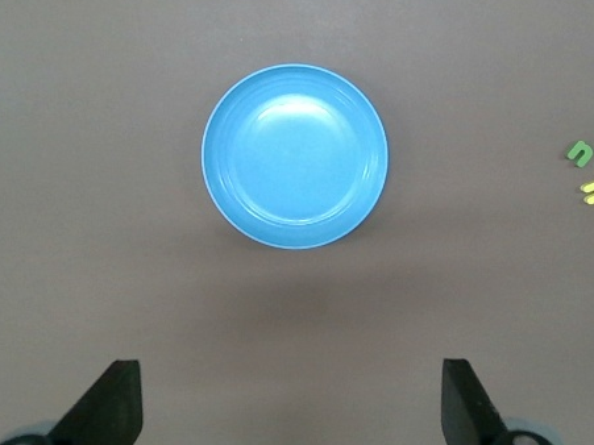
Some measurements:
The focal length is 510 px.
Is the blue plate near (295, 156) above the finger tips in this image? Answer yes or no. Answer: yes
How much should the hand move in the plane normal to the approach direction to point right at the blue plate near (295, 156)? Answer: left 0.9 in, then up 2.0 in
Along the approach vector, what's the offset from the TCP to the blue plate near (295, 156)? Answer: ~15.7 in
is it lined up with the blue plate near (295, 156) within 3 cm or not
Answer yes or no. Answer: no
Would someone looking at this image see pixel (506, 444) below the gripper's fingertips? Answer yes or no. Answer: yes
